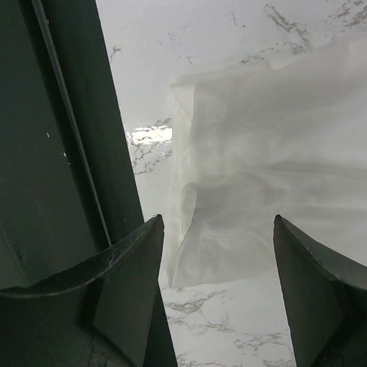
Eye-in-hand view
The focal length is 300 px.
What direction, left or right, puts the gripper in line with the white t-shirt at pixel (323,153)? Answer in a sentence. To line up with the white t-shirt at pixel (323,153), the gripper must shift right.
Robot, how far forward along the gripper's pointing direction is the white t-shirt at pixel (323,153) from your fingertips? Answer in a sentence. In the pointing direction, the distance still to close between the jaws and the white t-shirt at pixel (323,153) is 2.2 inches.
